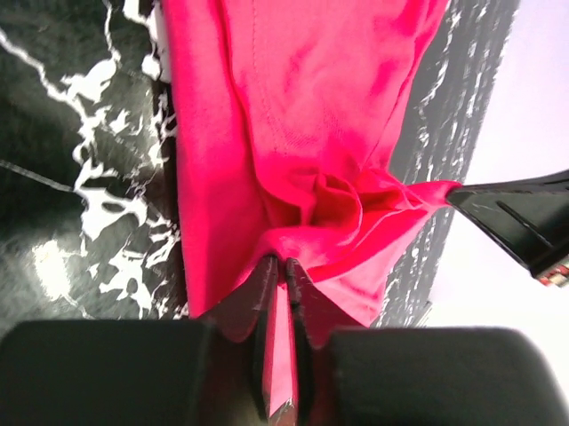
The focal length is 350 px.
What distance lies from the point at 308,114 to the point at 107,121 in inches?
4.40

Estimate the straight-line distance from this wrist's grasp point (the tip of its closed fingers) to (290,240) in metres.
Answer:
0.016

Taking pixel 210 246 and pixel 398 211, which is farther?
pixel 398 211

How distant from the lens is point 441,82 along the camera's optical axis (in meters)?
0.370

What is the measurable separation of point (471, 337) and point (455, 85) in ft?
1.475

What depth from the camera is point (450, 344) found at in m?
0.032

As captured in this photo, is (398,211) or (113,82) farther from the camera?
(398,211)

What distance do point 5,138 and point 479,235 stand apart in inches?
30.28

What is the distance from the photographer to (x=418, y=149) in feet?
1.270

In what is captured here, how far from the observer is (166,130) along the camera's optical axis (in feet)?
0.492

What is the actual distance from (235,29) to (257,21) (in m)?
0.015

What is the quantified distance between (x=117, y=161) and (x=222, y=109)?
0.052 meters

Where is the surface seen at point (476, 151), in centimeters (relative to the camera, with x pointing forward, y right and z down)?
(60.3, 33.3, -11.4)

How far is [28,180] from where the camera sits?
11.7 centimetres

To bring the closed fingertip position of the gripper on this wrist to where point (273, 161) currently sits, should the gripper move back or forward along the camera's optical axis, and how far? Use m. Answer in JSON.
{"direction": "forward", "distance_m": 0.043}

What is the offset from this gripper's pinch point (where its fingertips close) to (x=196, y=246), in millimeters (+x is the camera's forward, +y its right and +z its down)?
(25, -43, -4)

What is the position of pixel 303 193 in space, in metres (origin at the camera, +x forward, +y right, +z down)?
(0.208, 0.011, -0.013)

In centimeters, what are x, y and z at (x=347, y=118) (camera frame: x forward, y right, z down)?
(23.4, 4.1, -6.6)

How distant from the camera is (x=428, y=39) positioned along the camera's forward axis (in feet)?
0.879

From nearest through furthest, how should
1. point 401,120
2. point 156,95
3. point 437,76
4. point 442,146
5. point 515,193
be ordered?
point 156,95, point 515,193, point 401,120, point 437,76, point 442,146

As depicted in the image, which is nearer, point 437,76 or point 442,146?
point 437,76

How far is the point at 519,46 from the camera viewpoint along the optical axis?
1.814 ft

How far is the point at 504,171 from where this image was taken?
24.85 inches

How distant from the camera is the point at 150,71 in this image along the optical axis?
13.5 centimetres

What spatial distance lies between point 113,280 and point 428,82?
33.2 centimetres

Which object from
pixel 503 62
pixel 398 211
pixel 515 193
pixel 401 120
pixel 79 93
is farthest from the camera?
pixel 503 62

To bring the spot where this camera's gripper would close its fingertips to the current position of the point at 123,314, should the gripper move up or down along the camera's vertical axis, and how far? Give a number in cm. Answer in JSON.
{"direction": "down", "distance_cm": 2.9}
